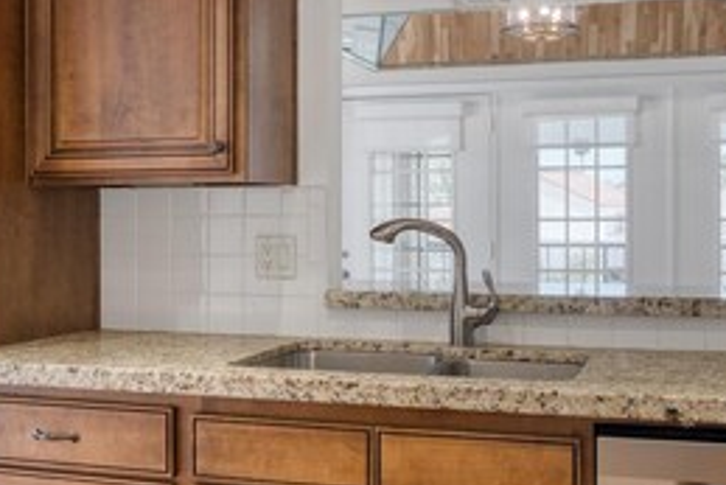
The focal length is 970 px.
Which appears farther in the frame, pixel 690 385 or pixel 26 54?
pixel 26 54

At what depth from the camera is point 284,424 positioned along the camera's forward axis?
77.7 inches

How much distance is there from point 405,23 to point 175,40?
2067 mm

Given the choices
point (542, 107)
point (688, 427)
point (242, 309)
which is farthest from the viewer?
point (542, 107)

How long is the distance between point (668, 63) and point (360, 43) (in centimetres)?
189

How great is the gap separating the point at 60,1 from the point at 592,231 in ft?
12.4

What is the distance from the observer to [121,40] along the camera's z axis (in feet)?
8.06

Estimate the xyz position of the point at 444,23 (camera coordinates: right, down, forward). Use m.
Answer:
(0.37, -1.00, 4.39)

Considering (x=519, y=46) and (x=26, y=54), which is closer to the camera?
(x=26, y=54)

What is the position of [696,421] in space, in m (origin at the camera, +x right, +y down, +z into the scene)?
(0.59, 0.32, 1.69)

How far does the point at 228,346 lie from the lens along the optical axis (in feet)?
8.20

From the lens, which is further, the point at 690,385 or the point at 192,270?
the point at 192,270

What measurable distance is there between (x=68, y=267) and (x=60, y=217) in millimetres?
145

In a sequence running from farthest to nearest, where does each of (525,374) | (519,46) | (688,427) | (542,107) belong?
(542,107) → (519,46) → (525,374) → (688,427)

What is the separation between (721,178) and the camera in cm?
539

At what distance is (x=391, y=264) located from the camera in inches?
226

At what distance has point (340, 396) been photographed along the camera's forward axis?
191cm

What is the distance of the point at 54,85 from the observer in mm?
2513

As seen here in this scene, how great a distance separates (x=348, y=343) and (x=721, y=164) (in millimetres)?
3587

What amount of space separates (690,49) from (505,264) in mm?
1758

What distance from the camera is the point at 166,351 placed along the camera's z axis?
2.35 m

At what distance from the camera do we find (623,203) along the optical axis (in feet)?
18.2

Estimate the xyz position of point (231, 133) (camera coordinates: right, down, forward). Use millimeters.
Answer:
(-316, -265, 2361)
